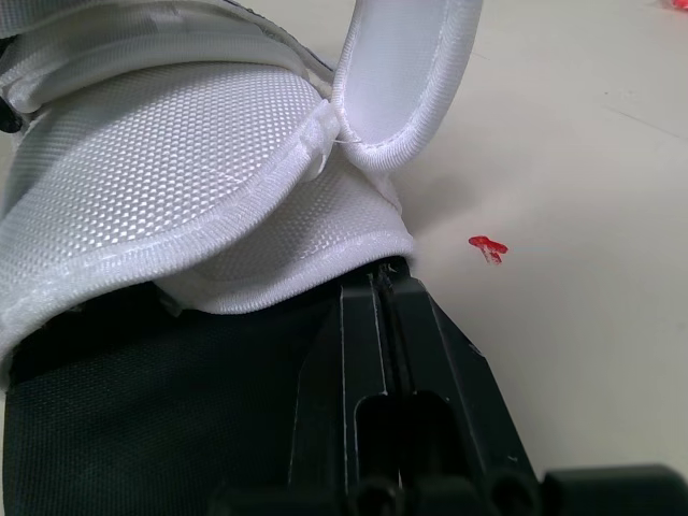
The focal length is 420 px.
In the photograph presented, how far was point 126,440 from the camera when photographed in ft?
0.252

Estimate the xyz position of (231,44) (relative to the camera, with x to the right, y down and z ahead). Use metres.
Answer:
(-0.029, -0.055, 0.107)

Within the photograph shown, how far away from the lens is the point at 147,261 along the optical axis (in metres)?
0.070

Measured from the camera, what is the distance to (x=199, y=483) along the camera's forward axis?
73 mm

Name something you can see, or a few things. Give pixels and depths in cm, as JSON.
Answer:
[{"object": "smooth black footbed", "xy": [129, 398], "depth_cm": 8.1}]

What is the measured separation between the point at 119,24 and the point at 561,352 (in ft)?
0.446

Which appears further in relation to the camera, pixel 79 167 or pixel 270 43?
pixel 270 43

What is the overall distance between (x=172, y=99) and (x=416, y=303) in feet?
0.227

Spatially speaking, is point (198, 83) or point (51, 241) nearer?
point (51, 241)

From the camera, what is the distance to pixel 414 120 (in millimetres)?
87

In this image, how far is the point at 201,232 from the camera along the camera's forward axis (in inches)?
2.82

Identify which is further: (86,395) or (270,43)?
(270,43)

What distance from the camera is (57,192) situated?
0.267 ft

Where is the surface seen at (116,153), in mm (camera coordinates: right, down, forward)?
(-46, -21, 83)

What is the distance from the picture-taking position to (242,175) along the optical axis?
7.8 cm

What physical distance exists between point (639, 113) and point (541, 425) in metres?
0.170

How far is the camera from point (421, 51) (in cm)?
8.0

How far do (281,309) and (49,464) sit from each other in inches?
1.92
